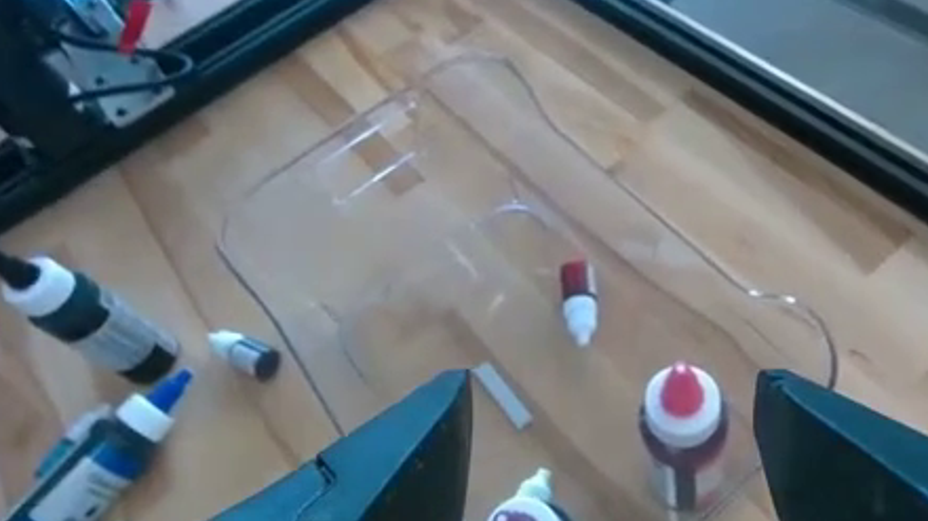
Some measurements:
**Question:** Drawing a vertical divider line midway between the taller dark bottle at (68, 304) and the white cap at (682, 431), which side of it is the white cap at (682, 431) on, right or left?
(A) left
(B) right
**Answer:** B

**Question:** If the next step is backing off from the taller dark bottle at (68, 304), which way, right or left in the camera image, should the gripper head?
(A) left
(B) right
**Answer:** B

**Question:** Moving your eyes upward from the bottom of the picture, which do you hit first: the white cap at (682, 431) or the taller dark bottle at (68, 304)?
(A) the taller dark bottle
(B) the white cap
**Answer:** B

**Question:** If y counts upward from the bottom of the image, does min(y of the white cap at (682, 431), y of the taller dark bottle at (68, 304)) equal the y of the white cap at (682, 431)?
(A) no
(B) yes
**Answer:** B

